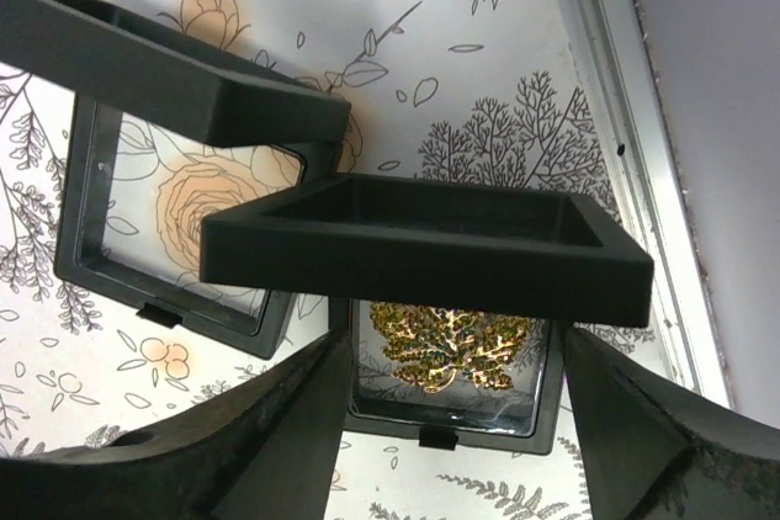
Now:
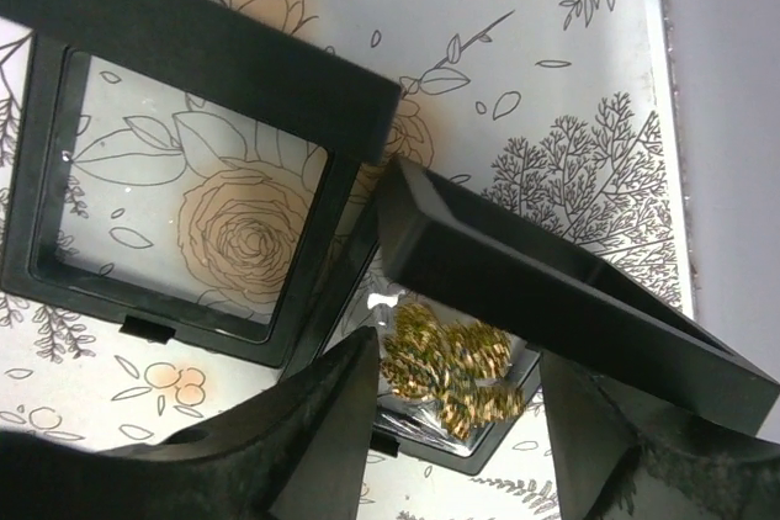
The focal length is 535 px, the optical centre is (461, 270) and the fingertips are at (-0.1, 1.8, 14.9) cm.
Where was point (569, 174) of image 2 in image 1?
[497, 156]
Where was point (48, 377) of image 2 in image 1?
[70, 346]
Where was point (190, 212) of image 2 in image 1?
[164, 202]
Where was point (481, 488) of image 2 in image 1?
[449, 486]
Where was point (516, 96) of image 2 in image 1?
[434, 82]
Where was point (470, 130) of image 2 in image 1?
[393, 117]
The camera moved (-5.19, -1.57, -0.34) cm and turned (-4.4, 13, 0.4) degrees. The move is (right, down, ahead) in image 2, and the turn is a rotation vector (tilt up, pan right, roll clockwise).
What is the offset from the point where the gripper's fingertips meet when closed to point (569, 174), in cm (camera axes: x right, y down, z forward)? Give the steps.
Same point in image 1: (497, 156)
Lens distortion: small
Without the rotation = (497, 156) rotated by (4.4, -13, -0.4) degrees = (373, 111)
Shift in x = 373 - 569 = -196 px
Pixels from centre = 373 - 461 = -88 px
Depth = (focal length × move right - pixels from centre × move ahead) / shift = (535 × (-5.19) - (-88) × (-0.34)) / (-196) = (-2776.65 - 29.92) / (-196) = -2806.57 / (-196) = 14.3 cm
Right of the camera = (x - centre x) × depth / focal length = (569 - 461) × 14.3 / 535 = 2.9 cm
Down from the camera = (y - centre y) × depth / focal length = (174 - 270) × 14.3 / 535 = -2.6 cm
From the fingertips = (right, down, depth) - fingertips = (2.9, -2.6, 14.3) - (-0.1, 1.8, 14.9) = (3.0, -4.4, -0.6) cm
Between the fingers? no
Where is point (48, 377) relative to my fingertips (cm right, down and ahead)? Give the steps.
Same point in image 1: (70, 346)
Lens distortion: small
Without the rotation = (70, 346) rotated by (4.4, -13, -0.4) degrees = (-152, 321)
Shift in x = -152 - 48 = -200 px
Pixels from centre = -152 - 461 = -613 px
Depth = (focal length × move right - pixels from centre × move ahead) / shift = (535 × (-5.19) - (-613) × (-0.34)) / (-200) = (-2776.65 - 208.42) / (-200) = -2985.07 / (-200) = 14.9 cm
Right of the camera ≈ -11.7 cm
Down from the camera ≈ 3.0 cm
From the fingertips = (right, down, depth) - fingertips = (-11.7, 3.0, 14.9) - (-0.1, 1.8, 14.9) = (-11.6, 1.2, 0.0) cm
Between the fingers? no
